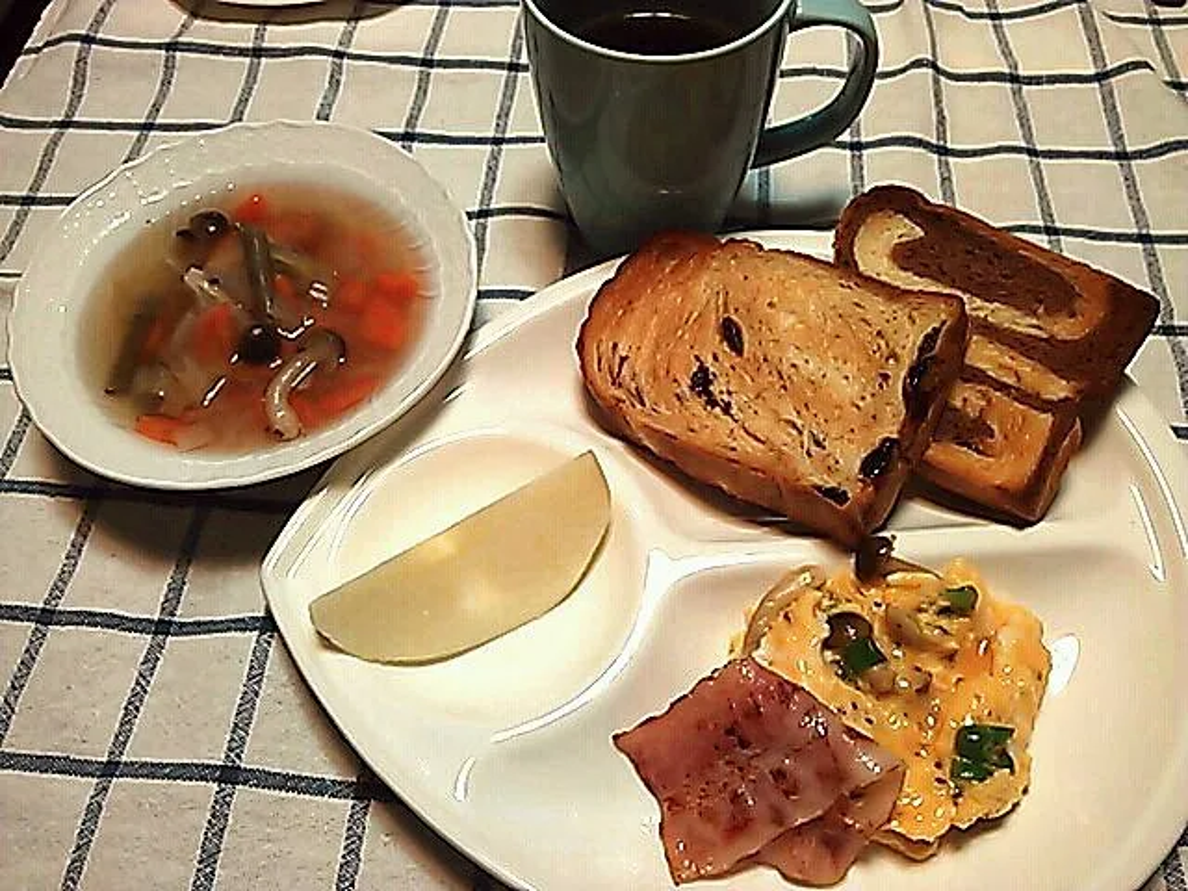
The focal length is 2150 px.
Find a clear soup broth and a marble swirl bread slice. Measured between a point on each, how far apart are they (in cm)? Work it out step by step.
Clear soup broth: at (253, 316), depth ≈ 70.4 cm
Marble swirl bread slice: at (771, 375), depth ≈ 67.6 cm
Gap across the image ≈ 16.9 cm
Depth gap = 70.4 - 67.6 = 2.8 cm
Total distance = √(gap across the image² + depth gap²) = √(16.9² + 2.8²) = 17.1 cm
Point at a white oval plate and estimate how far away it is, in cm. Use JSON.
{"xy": [195, 188], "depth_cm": 73.7}
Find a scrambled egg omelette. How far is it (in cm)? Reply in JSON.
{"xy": [917, 684], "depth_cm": 61.2}
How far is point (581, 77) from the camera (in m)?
0.675
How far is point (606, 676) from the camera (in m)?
0.629
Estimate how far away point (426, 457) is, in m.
0.674
